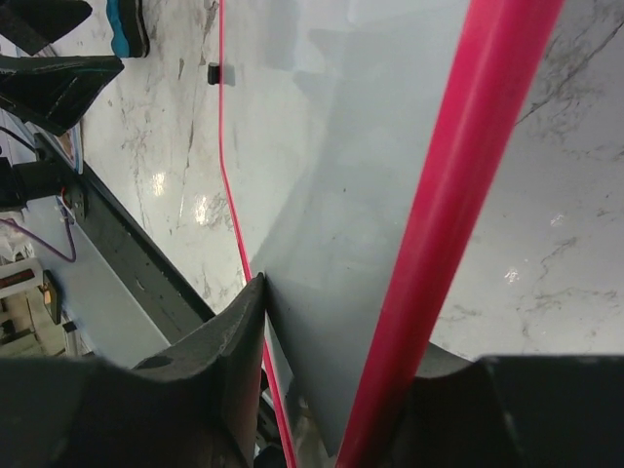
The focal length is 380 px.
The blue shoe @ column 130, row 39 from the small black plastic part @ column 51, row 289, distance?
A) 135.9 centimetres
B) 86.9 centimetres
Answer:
B) 86.9 centimetres
